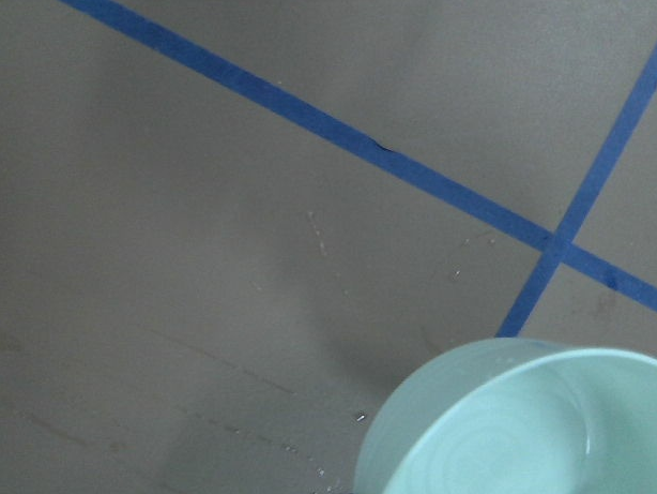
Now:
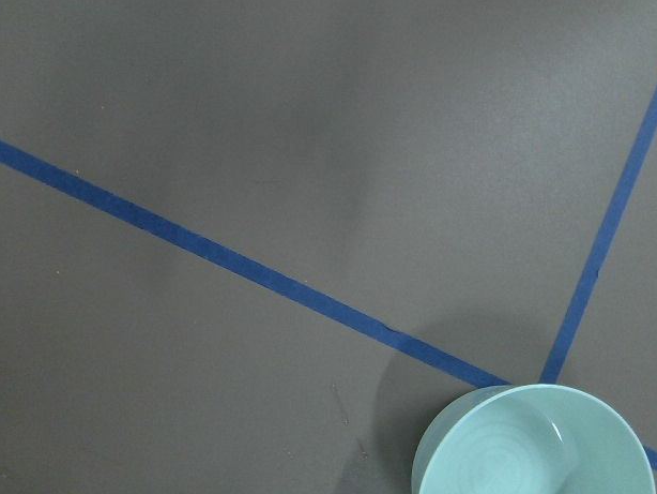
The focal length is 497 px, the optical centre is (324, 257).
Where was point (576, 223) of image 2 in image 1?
[608, 37]
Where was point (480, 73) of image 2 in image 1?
out of view
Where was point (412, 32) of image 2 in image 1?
out of view
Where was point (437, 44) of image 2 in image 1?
out of view
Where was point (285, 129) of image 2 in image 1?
out of view
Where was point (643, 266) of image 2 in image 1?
out of view
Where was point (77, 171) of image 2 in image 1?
out of view
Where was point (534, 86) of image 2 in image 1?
out of view
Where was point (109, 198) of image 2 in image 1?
out of view
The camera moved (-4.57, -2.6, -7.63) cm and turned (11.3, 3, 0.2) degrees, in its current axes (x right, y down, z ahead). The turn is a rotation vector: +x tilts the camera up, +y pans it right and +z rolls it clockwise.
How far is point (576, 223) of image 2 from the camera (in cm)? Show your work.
Match in image 1: (608, 37)
Lens distortion: small
Corrected for the turn = (608, 37) rotated by (-11.3, -3, -0.2) degrees = (558, 149)
Disparity in y = 149 - 223 = -74 px
Pixels from centre = 149 - 257 = -108 px
Depth = (focal length * move down - pixels from centre * move ahead) / disparity = (497 * (-2.6) - (-108) * (-7.63)) / (-74) = (-1292.2 - 824.04) / (-74) = -2116.24 / (-74) = 28.6 cm
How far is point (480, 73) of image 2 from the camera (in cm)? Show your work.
Match in image 1: out of view, so can't triangulate
Depth by eye ~ 27.7 cm
